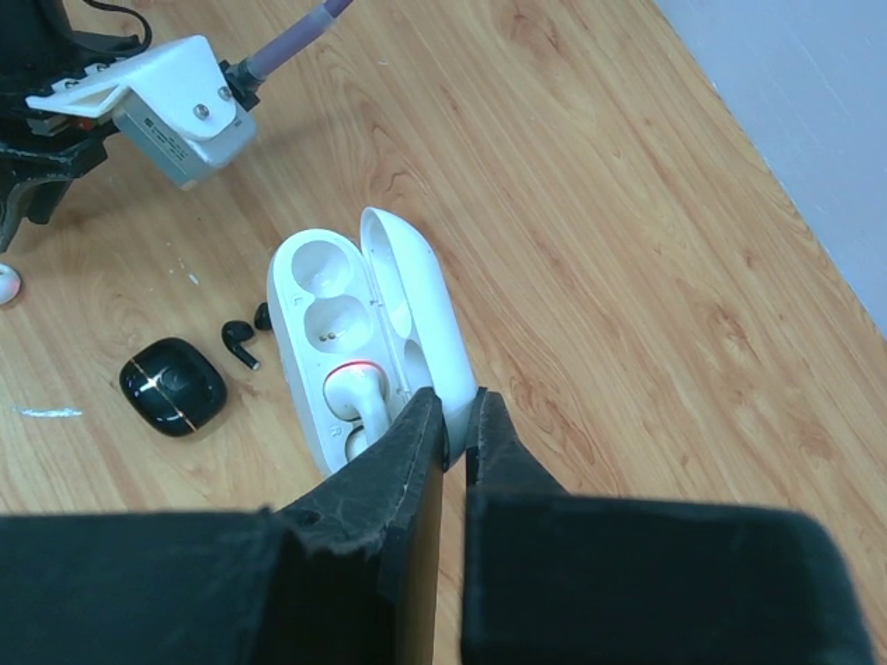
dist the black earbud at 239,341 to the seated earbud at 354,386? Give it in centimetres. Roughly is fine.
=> 25 centimetres.
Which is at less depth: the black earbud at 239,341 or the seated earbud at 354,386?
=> The seated earbud.
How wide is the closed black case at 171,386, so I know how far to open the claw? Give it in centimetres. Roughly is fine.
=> 4 centimetres.
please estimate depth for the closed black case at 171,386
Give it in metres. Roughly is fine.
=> 0.33 metres.
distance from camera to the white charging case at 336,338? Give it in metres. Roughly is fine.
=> 0.15 metres.
